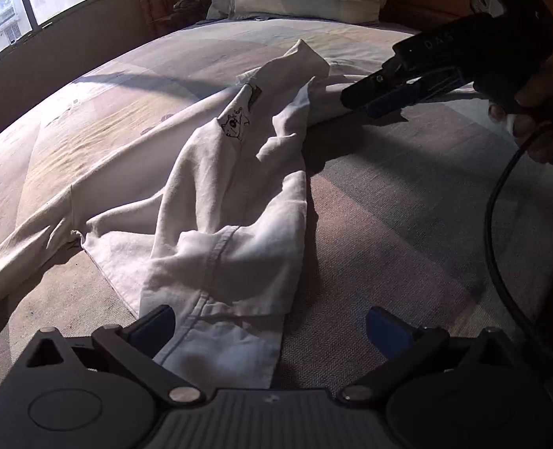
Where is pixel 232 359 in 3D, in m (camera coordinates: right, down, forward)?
(-0.026, 0.079, 0.160)

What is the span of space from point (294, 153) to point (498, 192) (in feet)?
0.67

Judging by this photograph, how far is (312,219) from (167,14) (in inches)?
91.47

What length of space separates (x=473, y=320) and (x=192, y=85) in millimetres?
526

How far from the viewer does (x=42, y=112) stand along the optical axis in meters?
0.72

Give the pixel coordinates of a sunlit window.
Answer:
(18, 16)

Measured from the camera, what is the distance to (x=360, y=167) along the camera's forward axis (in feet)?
0.86

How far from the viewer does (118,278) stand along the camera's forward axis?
0.691 feet

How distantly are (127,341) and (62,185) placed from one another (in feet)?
1.19

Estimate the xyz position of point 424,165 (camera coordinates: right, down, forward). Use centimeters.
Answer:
(14.2, -5.8, 25.4)

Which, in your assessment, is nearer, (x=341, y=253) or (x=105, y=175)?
(x=341, y=253)

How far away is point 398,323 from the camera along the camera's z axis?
0.11 metres

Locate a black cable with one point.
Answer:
[488, 229]

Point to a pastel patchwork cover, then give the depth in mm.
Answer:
(97, 103), 550 mm

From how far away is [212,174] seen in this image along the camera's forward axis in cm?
22.7

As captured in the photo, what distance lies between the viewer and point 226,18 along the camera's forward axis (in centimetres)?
117.8

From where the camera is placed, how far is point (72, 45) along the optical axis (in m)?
1.49

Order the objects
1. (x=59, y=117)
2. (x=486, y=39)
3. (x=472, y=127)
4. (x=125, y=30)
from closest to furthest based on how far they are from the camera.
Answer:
(x=486, y=39)
(x=472, y=127)
(x=59, y=117)
(x=125, y=30)

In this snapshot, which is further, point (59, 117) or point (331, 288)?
point (59, 117)

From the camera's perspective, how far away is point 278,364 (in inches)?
6.21
